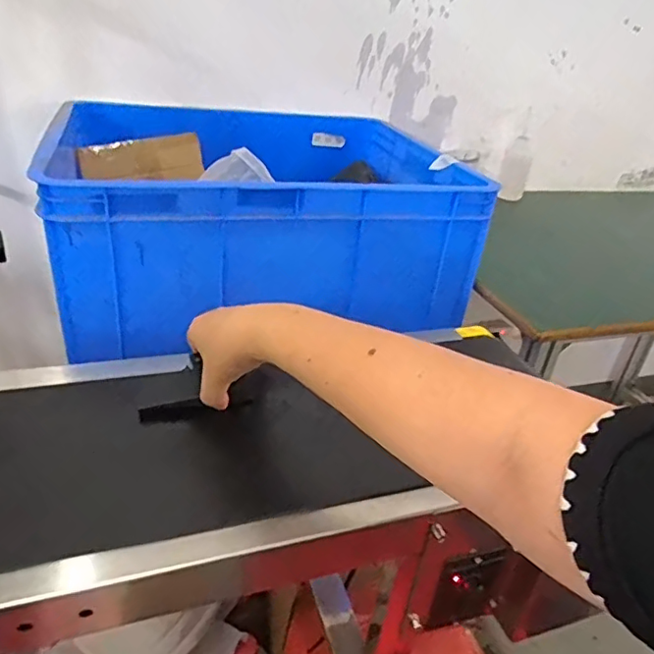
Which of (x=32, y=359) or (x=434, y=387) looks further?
(x=32, y=359)

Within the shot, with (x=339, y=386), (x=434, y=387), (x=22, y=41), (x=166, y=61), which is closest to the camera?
(x=434, y=387)

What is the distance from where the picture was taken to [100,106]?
951 mm

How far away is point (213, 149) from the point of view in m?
1.065

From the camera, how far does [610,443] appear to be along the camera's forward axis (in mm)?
257

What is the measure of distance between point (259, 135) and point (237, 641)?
2.825 feet

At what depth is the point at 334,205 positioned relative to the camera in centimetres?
69.3

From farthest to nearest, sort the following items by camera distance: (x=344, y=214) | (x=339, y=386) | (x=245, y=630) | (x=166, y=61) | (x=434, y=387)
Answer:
(x=166, y=61) > (x=245, y=630) > (x=344, y=214) > (x=339, y=386) > (x=434, y=387)

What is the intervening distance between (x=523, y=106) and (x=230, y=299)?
3.246 ft

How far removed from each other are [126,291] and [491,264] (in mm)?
1064

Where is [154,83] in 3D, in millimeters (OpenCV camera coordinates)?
(-312, -440, 1014)

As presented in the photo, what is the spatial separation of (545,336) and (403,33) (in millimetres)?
678

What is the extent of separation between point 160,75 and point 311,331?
0.824 meters

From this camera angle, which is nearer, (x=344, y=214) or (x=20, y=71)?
(x=344, y=214)

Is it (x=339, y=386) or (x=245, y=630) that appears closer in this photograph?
(x=339, y=386)

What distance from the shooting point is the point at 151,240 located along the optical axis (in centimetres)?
65.3

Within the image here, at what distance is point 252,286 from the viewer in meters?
0.722

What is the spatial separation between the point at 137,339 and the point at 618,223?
118.2 cm

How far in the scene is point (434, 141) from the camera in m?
1.200

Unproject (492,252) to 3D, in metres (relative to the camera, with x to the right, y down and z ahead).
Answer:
(0.430, -0.193, 1.453)

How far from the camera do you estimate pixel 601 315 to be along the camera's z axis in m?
1.488

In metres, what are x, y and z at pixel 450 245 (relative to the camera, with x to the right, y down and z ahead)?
(0.172, -0.113, 0.782)

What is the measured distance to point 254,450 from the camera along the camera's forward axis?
1.687 ft
